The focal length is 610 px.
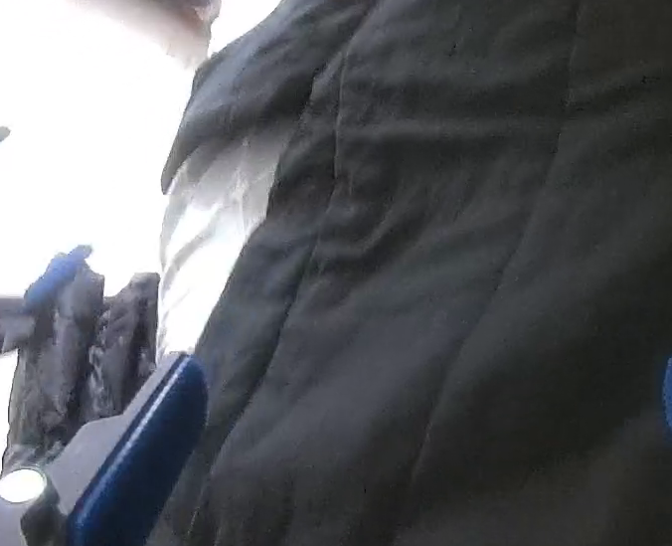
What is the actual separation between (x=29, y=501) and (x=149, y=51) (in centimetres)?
230.1

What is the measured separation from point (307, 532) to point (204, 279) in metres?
0.24

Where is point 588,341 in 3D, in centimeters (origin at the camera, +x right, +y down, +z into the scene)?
(7.3, 2.1, 16.8)

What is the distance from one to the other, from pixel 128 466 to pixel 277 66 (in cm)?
33.8

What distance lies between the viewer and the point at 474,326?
0.21m

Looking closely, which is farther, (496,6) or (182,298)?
(182,298)

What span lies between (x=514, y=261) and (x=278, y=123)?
0.21 m

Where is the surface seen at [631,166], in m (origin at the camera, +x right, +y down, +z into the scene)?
(0.096, -0.033, 0.181)

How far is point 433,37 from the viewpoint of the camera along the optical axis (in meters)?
0.30

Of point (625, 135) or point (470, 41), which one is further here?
point (470, 41)

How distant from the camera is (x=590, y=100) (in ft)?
0.68

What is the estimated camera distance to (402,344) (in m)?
0.23

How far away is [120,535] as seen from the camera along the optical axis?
0.09m

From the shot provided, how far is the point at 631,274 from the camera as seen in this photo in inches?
6.51

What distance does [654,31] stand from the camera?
7.57 inches

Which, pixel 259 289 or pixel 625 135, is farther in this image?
pixel 259 289

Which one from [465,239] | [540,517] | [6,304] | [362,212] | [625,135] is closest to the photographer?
[540,517]

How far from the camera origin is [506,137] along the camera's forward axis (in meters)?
0.23

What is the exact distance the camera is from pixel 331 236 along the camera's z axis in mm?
301

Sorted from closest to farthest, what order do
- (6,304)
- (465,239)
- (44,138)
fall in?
(465,239)
(6,304)
(44,138)

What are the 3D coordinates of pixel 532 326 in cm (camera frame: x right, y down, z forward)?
(6.1, 1.8, 18.7)

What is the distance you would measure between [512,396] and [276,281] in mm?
169

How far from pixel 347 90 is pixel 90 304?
0.42 m
